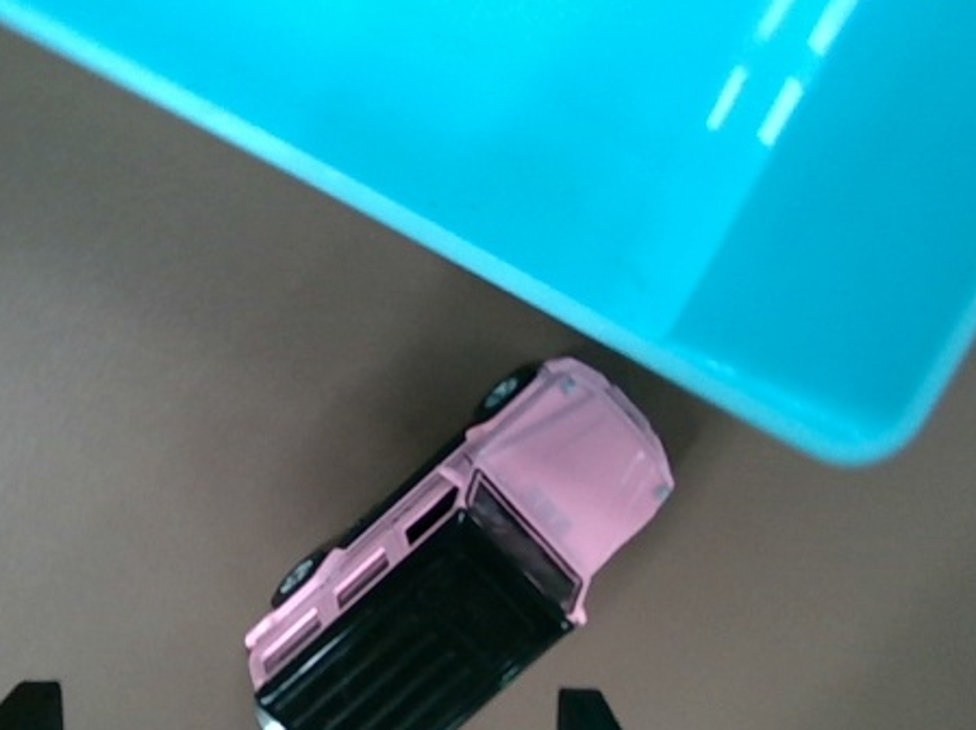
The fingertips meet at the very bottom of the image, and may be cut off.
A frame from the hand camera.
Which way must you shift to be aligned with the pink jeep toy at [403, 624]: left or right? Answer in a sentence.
In the photo, the pink jeep toy at [403, 624] is found to the right of the gripper.
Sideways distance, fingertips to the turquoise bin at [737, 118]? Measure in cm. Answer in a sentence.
Laterally, the turquoise bin at [737, 118] lies away from the gripper tips by 11.6 centimeters right.
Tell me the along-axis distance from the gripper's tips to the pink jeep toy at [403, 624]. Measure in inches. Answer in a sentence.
Projected onto the approach axis, the distance from the fingertips to the pink jeep toy at [403, 624] comes to 2.0 inches.
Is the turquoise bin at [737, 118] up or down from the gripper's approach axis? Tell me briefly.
It's up in the gripper's frame.
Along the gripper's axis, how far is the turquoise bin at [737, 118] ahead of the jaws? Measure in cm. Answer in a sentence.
Projected onto the approach axis, the distance from the fingertips to the turquoise bin at [737, 118] comes to 8.9 centimeters.
